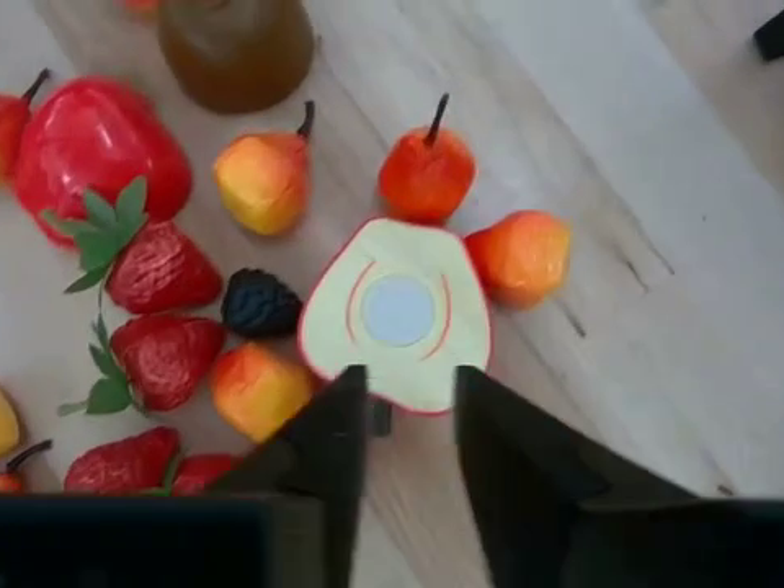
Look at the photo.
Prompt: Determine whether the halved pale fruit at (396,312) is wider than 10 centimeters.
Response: No

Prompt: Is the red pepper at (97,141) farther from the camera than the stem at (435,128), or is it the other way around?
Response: The red pepper, I'd say.

